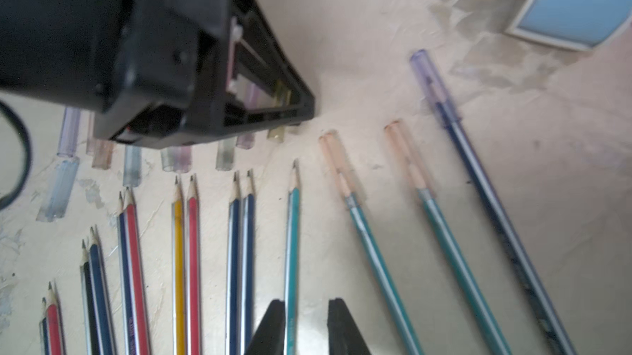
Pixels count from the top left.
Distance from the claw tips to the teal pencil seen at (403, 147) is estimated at 10.0 cm.
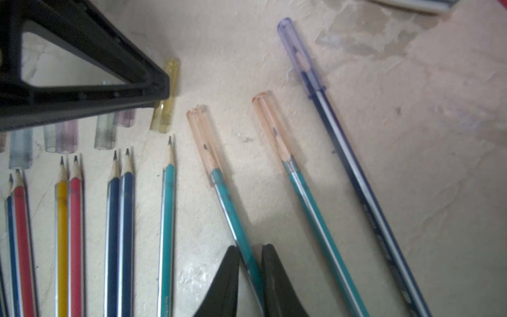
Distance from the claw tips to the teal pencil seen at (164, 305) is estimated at 6.0 cm.
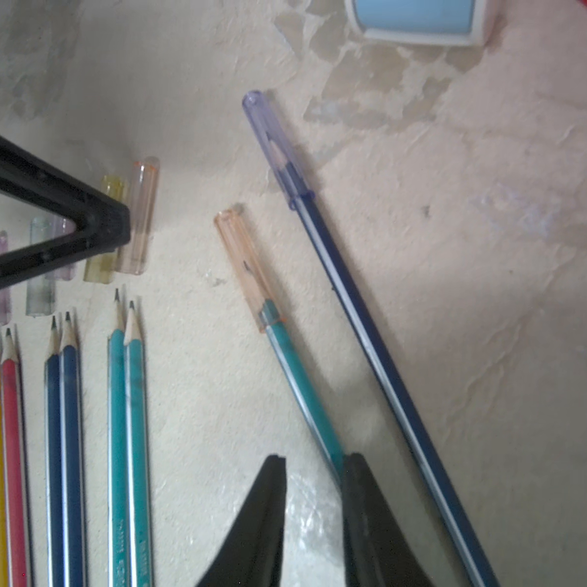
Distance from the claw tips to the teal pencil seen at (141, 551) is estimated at 9.2 cm.
